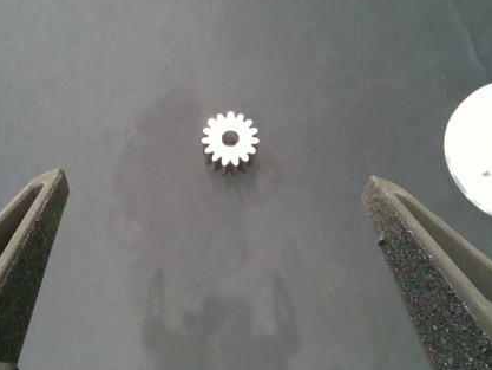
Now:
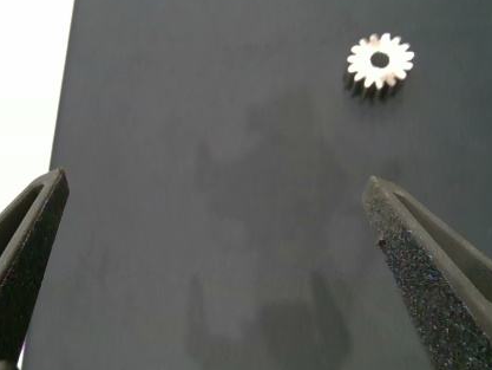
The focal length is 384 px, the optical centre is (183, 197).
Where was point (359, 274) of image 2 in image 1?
[257, 339]
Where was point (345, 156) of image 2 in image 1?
[221, 228]
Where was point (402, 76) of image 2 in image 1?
[252, 151]
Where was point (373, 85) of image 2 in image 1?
[230, 163]
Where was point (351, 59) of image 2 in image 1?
[205, 141]
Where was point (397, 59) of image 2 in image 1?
[244, 136]
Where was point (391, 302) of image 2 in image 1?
[289, 357]
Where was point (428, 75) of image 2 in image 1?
[275, 138]
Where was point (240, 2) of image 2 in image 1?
[90, 89]
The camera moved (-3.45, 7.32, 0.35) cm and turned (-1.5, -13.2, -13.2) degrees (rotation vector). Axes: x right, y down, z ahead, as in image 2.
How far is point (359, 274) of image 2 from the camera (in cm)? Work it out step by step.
Same point in image 1: (257, 339)
Lens distortion: small
Without the rotation = (257, 339) rotated by (1.5, 13.2, 13.2) degrees = (316, 361)
Parallax in y = 361 − 274 = 87 px
Pixels from centre = 361 − 197 = 164 px
Depth = (focal length × move down − pixels from centre × move ahead) ÷ parallax = (384 × 7.32 − 164 × 0.35) ÷ 87 = (2810.88 − 57.4) ÷ 87 = 2753.48 ÷ 87 = 31.6 cm
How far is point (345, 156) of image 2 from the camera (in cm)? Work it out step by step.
Same point in image 1: (221, 228)
Lens distortion: small
Without the rotation = (221, 228) rotated by (1.5, 13.2, 13.2) degrees = (306, 238)
Parallax in y = 238 − 156 = 82 px
Pixels from centre = 238 − 197 = 41 px
Depth = (focal length × move down − pixels from centre × move ahead) ÷ parallax = (384 × 7.32 − 41 × 0.35) ÷ 82 = (2810.88 − 14.35) ÷ 82 = 2796.53 ÷ 82 = 34.1 cm
